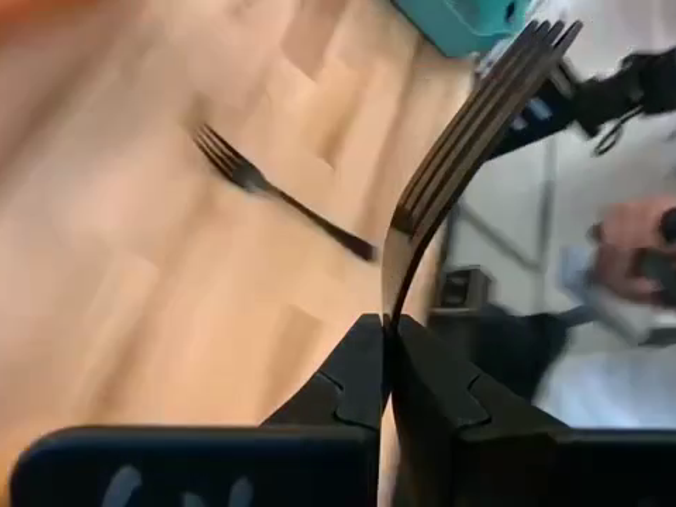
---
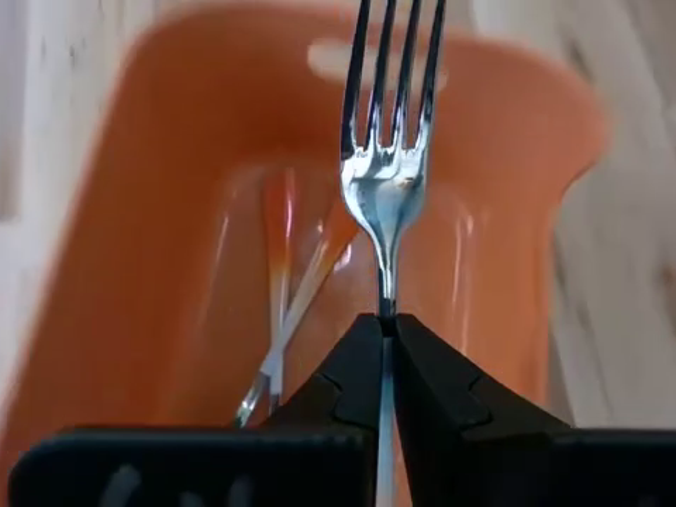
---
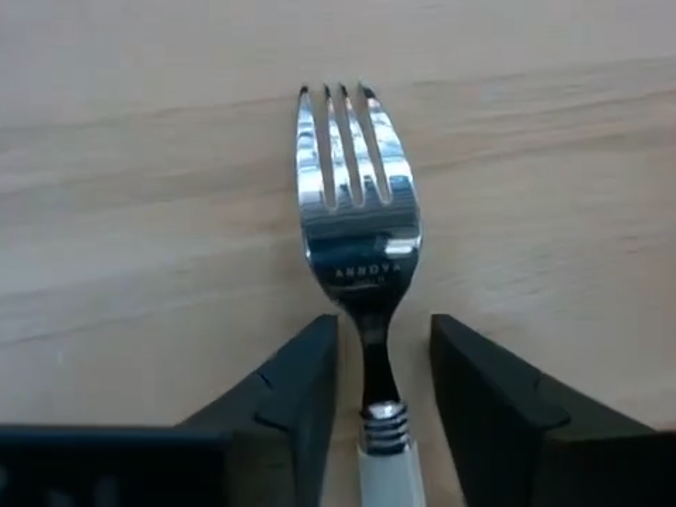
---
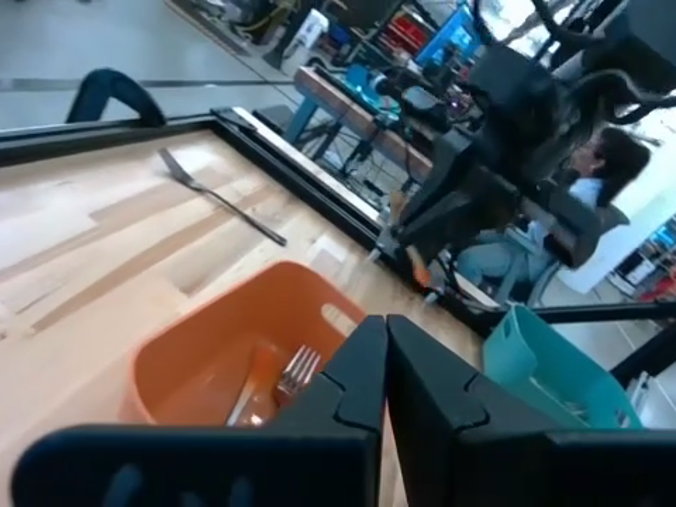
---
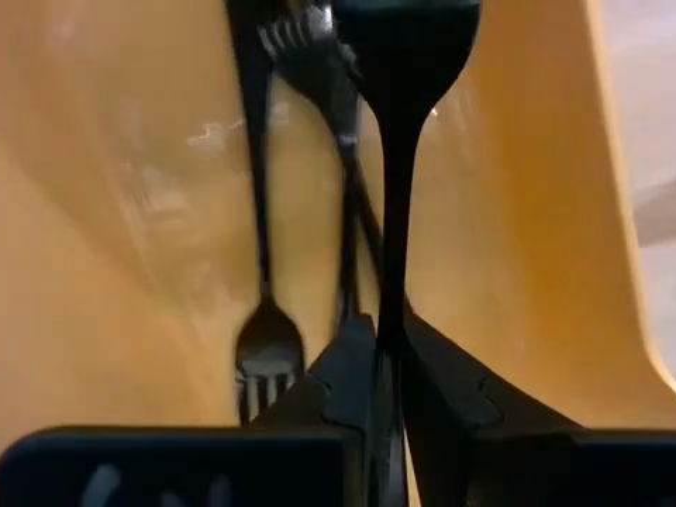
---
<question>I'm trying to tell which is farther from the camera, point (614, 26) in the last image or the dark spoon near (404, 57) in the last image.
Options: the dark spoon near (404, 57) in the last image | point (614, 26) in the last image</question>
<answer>point (614, 26) in the last image</answer>
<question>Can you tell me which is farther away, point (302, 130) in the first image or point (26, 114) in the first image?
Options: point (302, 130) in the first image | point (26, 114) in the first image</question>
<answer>point (302, 130) in the first image</answer>
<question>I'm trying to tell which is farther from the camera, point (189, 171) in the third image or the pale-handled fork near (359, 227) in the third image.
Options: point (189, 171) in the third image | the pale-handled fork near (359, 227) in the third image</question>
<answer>point (189, 171) in the third image</answer>
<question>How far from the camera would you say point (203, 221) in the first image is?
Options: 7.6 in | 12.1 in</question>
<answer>12.1 in</answer>
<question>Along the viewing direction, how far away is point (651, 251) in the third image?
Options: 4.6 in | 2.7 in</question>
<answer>4.6 in</answer>
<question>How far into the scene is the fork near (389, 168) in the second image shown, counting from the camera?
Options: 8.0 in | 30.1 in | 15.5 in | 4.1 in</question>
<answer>4.1 in</answer>
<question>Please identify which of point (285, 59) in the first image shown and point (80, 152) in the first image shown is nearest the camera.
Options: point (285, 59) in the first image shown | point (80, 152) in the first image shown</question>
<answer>point (80, 152) in the first image shown</answer>
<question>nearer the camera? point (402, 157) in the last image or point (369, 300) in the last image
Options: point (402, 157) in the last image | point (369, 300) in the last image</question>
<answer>point (402, 157) in the last image</answer>
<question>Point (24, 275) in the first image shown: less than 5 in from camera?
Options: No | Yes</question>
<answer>No</answer>
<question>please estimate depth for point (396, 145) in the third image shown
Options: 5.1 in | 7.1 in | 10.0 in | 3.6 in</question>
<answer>3.6 in</answer>
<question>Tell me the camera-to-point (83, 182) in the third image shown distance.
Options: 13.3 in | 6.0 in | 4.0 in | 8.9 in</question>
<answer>4.0 in</answer>
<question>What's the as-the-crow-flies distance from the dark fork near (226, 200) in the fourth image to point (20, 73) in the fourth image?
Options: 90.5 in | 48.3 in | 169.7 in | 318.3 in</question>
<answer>90.5 in</answer>
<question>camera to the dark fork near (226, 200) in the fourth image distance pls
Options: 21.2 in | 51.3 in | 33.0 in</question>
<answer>21.2 in</answer>
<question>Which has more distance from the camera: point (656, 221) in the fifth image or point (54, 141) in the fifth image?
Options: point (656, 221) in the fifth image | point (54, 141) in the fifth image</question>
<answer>point (656, 221) in the fifth image</answer>
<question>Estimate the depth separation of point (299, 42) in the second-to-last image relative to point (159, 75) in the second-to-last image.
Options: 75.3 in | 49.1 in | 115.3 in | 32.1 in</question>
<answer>75.3 in</answer>
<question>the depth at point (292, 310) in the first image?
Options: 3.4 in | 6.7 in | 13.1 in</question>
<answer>13.1 in</answer>
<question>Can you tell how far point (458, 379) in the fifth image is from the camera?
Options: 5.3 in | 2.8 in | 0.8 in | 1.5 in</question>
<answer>2.8 in</answer>
